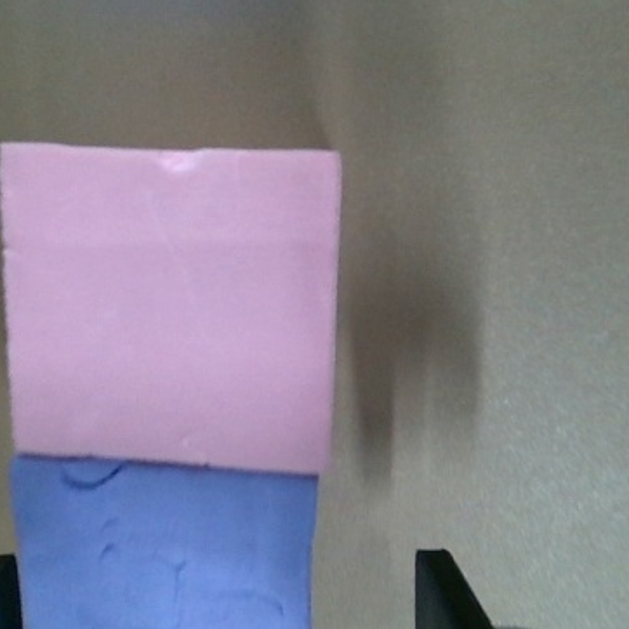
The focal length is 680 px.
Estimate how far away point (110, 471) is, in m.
0.130
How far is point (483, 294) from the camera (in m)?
0.173
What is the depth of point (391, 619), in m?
0.193
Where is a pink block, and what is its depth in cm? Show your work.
Location: (172, 273)
Endpoints: (5, 304), (333, 312)
Span in the image = √((333 - 5)² + (312 - 304)²) = 328 px
True span ≈ 6.2 cm
Depth = focal length · true span / span in the image = 680 · 6.2 / 328 = 12.9 cm
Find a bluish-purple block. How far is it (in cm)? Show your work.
Location: (164, 574)
Endpoints: (23, 591), (308, 595)
Span in the image = √((308 - 23)² + (595 - 591)²) = 285 px
True span ≈ 5.8 cm
Depth = focal length · true span / span in the image = 680 · 5.8 / 285 = 13.8 cm
